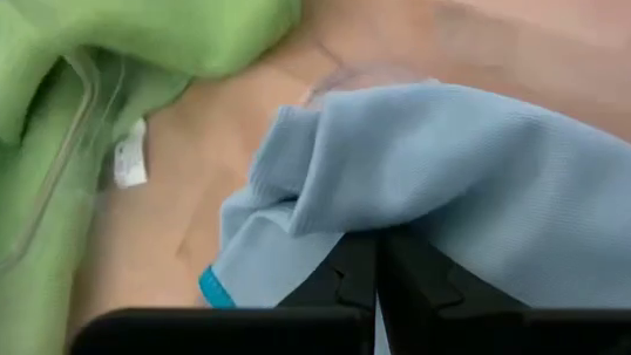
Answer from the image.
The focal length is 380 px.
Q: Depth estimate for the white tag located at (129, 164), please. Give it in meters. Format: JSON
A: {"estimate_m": 0.188}
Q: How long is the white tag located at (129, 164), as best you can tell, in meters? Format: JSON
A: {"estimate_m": 0.028}
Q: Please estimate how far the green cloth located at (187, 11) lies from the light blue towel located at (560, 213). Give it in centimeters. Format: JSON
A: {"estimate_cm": 15.2}
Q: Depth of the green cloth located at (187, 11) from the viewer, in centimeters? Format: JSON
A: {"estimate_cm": 15.5}
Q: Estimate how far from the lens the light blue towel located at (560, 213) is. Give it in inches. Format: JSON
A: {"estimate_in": 3.5}
